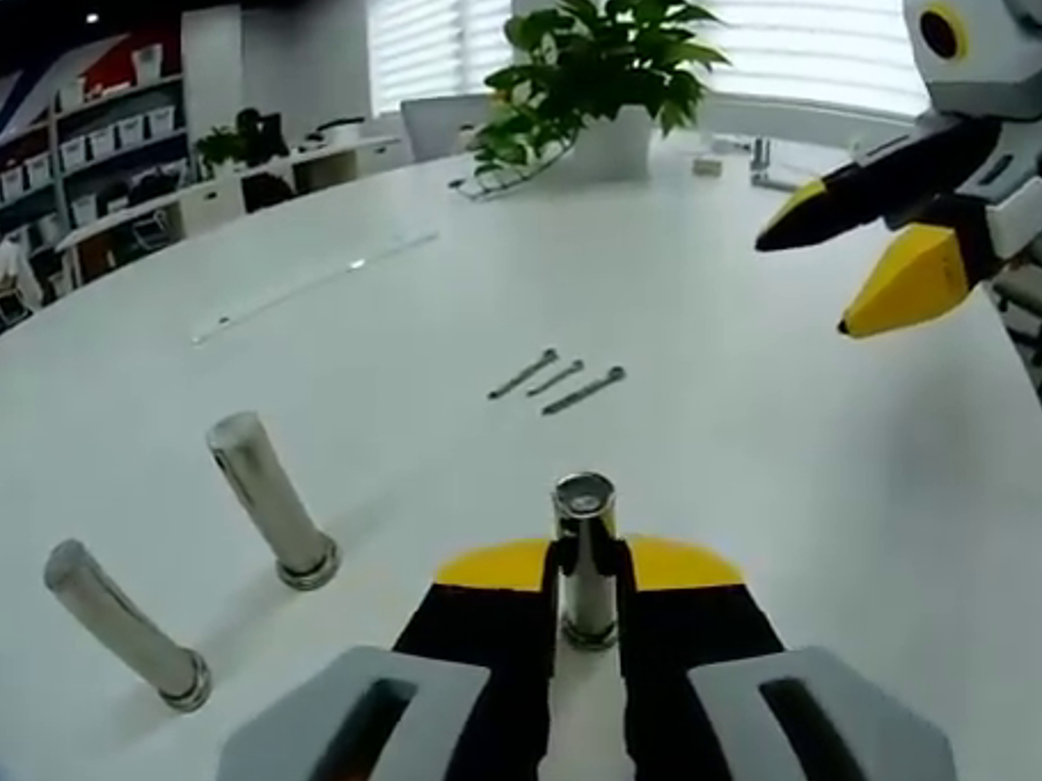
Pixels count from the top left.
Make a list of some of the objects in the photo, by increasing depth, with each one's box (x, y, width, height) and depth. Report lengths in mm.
gray mesh chair: [401, 94, 91, 69]; 1535 mm
green potted plant: [197, 126, 48, 50]; 2441 mm
computer monitor: [236, 108, 53, 59]; 2852 mm

